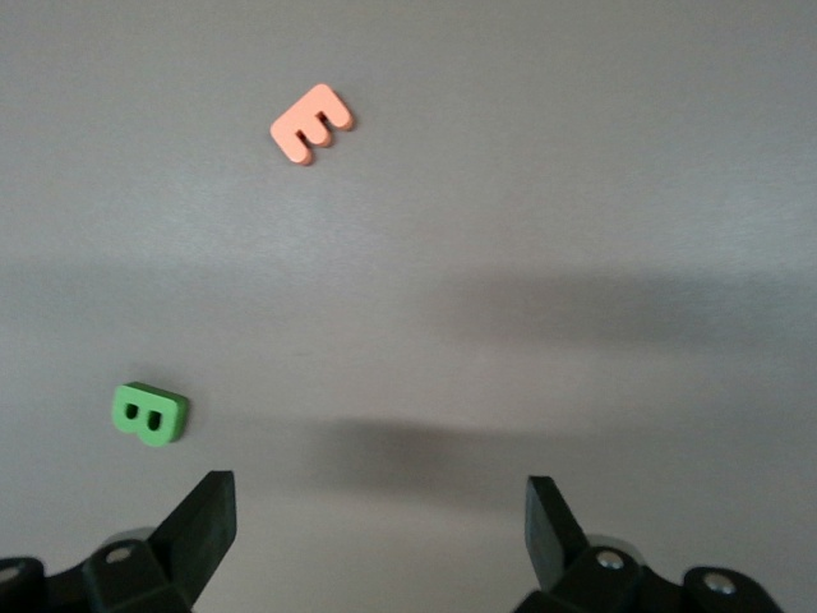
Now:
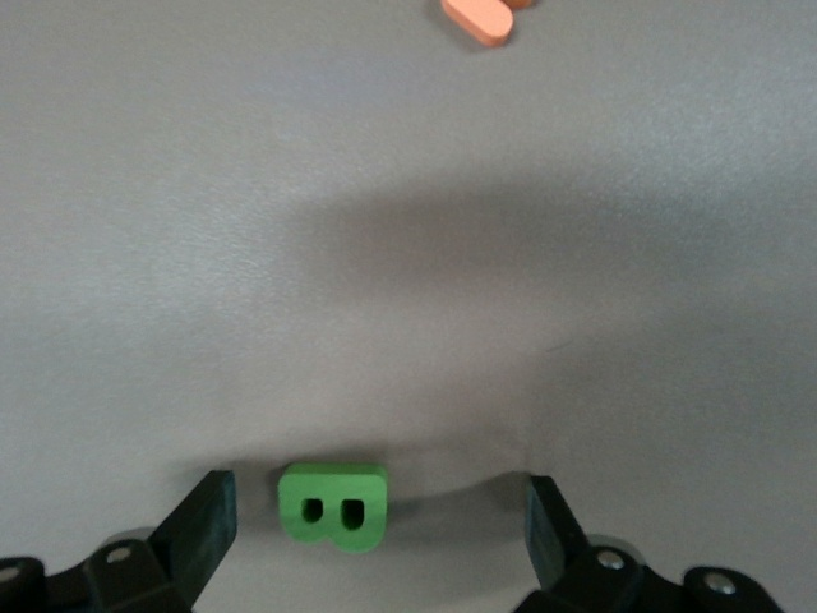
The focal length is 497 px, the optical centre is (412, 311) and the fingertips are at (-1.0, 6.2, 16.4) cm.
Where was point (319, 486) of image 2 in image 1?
[138, 397]
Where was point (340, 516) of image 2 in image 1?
[147, 420]
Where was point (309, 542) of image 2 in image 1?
[126, 431]
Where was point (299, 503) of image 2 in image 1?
[123, 405]
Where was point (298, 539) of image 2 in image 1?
[120, 427]
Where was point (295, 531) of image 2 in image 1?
[117, 422]
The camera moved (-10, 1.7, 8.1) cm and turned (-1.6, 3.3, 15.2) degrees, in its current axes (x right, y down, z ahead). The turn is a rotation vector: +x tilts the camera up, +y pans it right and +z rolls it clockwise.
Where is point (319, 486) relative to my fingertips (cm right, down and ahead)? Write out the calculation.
Same point in image 1: (138, 397)
Lens distortion: small
With the camera's turn undone = (138, 397) rotated by (1.6, -3.3, -15.2) degrees = (133, 460)
Shift in x = 133 - 319 = -186 px
Pixels from centre = 133 - 412 = -279 px
Depth = (focal length * move right - pixels from centre * move ahead) / shift = (497 * (-10) - (-279) * 8.1) / (-186) = (-4970 - (-2259.9)) / (-186) = -2710.1 / (-186) = 14.6 cm
Right of the camera = (x - centre x) * depth / focal length = (319 - 412) * 14.6 / 497 = -2.7 cm
Down from the camera = (y - centre y) * depth / focal length = (486 - 311) * 14.6 / 497 = 5.1 cm
Offset = (right, down, depth) - fingertips = (-2.7, 5.1, 14.6) - (-1.0, 6.2, 16.4) = (-1.7, -1.1, -1.8) cm
Would closing now pinch that exact spot? maybe
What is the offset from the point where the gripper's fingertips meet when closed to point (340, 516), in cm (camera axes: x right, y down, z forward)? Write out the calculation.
Same point in image 1: (147, 420)
Lens distortion: small
With the camera's turn undone = (147, 420) rotated by (1.6, -3.3, -15.2) degrees = (149, 480)
Shift in x = 149 - 340 = -191 px
Pixels from centre = 149 - 412 = -263 px
Depth = (focal length * move right - pixels from centre * move ahead) / shift = (497 * (-10) - (-263) * 8.1) / (-191) = (-4970 - (-2130.3)) / (-191) = -2839.7 / (-191) = 14.9 cm
Right of the camera = (x - centre x) * depth / focal length = (340 - 412) * 14.9 / 497 = -2.2 cm
Down from the camera = (y - centre y) * depth / focal length = (516 - 311) * 14.9 / 497 = 6.1 cm
Offset = (right, down, depth) - fingertips = (-2.2, 6.1, 14.9) - (-1.0, 6.2, 16.4) = (-1.2, -0.1, -1.5) cm
Would closing now pinch that exact spot? yes
